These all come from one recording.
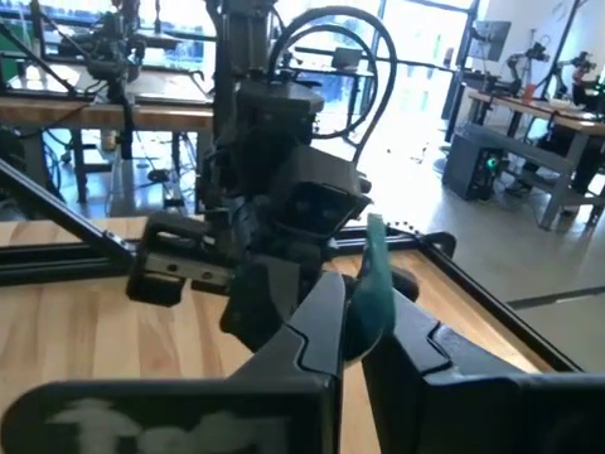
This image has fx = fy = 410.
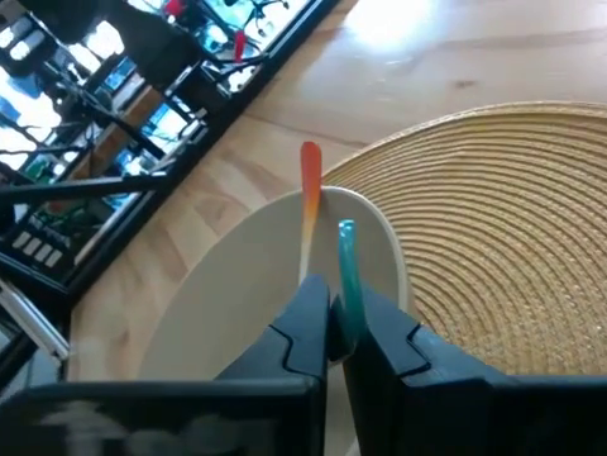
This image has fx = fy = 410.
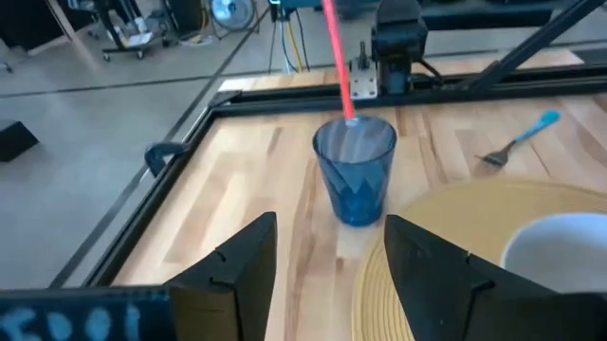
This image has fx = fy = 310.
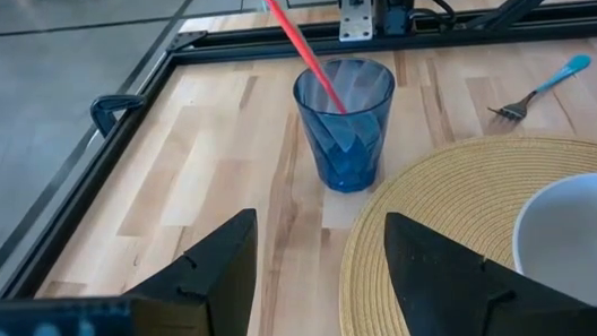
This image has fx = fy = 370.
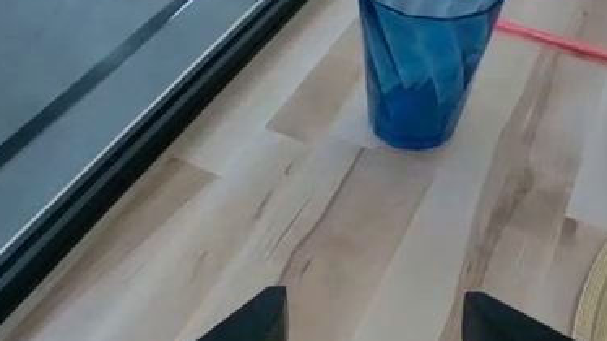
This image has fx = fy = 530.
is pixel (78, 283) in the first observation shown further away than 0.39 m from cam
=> Yes.
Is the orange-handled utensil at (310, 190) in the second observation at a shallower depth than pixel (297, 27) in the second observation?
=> Yes.
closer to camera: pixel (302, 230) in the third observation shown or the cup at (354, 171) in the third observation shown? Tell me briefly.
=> It looks like the cup at (354, 171) in the third observation shown is nearer.
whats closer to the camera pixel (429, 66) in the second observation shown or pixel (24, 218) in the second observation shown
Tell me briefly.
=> Closer: pixel (429, 66) in the second observation shown
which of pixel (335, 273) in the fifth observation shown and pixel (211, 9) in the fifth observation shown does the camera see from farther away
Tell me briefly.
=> Pixel (211, 9) in the fifth observation shown is further away.
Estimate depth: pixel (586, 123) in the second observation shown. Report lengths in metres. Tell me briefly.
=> Pixel (586, 123) in the second observation shown sits about 0.21 m away.
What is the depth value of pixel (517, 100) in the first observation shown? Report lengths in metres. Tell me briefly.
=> Somewhere near 3.33 m.
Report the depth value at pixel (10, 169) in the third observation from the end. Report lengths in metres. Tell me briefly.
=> I'd estimate 2.40 m.
